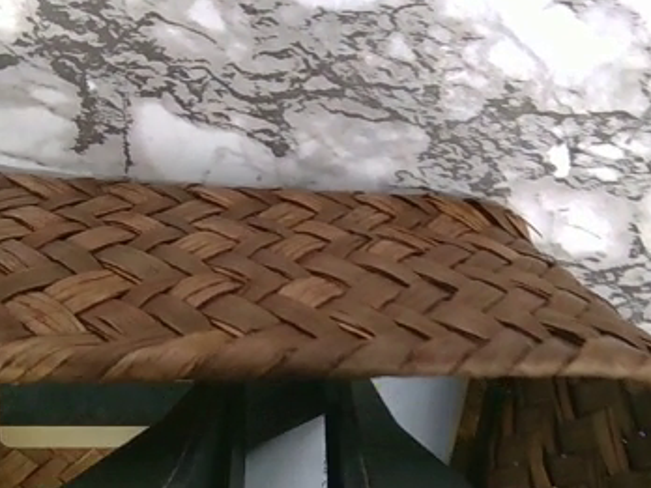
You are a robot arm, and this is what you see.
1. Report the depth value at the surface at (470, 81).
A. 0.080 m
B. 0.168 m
B.
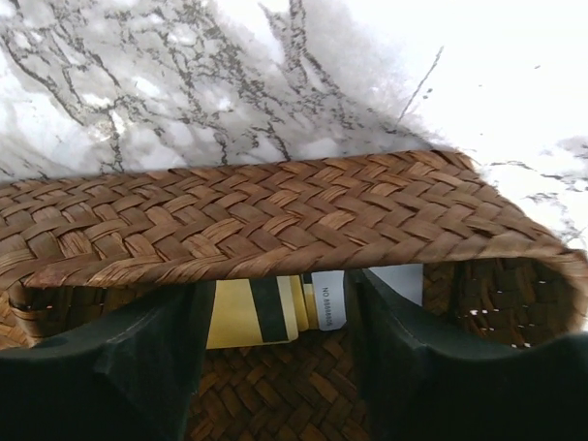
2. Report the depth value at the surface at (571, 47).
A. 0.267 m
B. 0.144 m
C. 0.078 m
B.
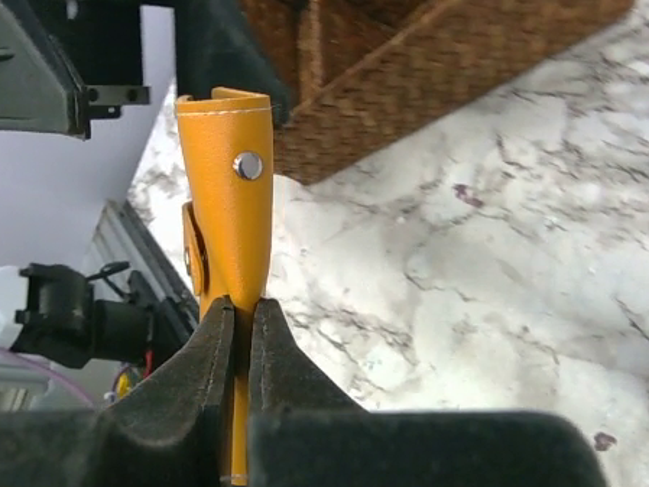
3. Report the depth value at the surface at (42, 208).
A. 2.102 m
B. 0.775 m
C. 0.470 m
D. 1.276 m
B.
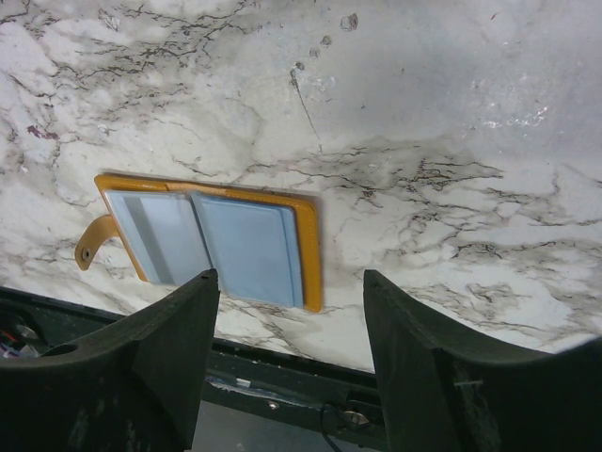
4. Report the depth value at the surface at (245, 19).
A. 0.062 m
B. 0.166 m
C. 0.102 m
B.
